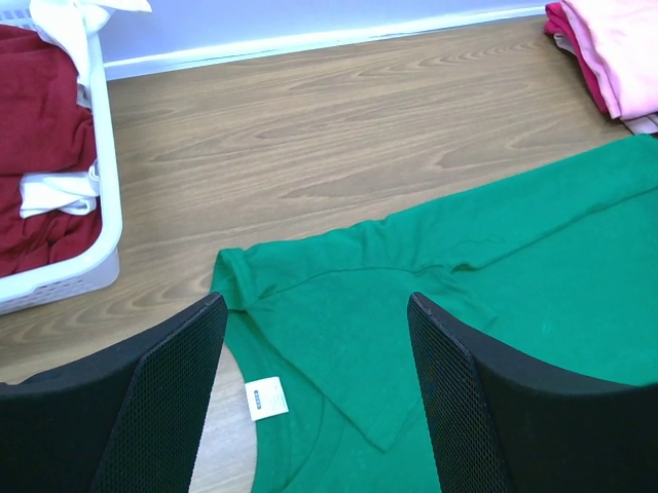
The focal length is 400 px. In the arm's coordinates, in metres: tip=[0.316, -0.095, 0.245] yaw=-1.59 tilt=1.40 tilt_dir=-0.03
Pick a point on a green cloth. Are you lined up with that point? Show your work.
Green cloth: pixel (540, 256)
Where the gripper would land, going straight down: (306, 404)
Offset right in the image ≈ 0.246 m
Offset up in the image ≈ 0.151 m
Image right, in the arm's axes = (cos(yaw), sin(yaw)) = (cos(-1.59), sin(-1.59)) = (-0.019, -1.000)
Image up, in the arm's axes = (-sin(yaw), cos(yaw)) = (1.000, -0.019)
Move = offset right × image right + offset up × image up = 0.246 × (-0.019, -1.000) + 0.151 × (1.000, -0.019) = (0.146, -0.249) m
Target = tip + move = (0.316, -0.095) + (0.146, -0.249) = (0.462, -0.344) m
Length of the move = √(0.146² + (-0.249)²) = 0.289 m
Lined up (within 0.02 m)? 0.289 ≥ 0.02, so no
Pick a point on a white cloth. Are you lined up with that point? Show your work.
White cloth: pixel (69, 192)
Where the gripper would land, going straight down: (306, 404)
Offset right in the image ≈ -0.223 m
Offset up in the image ≈ 0.172 m
Image right, in the arm's axes = (cos(yaw), sin(yaw)) = (cos(-1.59), sin(-1.59)) = (-0.019, -1.000)
Image up, in the arm's axes = (-sin(yaw), cos(yaw)) = (1.000, -0.019)
Move = offset right × image right + offset up × image up = -0.223 × (-0.019, -1.000) + 0.172 × (1.000, -0.019) = (0.176, 0.220) m
Target = tip + move = (0.316, -0.095) + (0.176, 0.220) = (0.492, 0.125) m
Length of the move = √(0.176² + 0.220²) = 0.282 m
Lined up (within 0.02 m)? 0.282 ≥ 0.02, so no
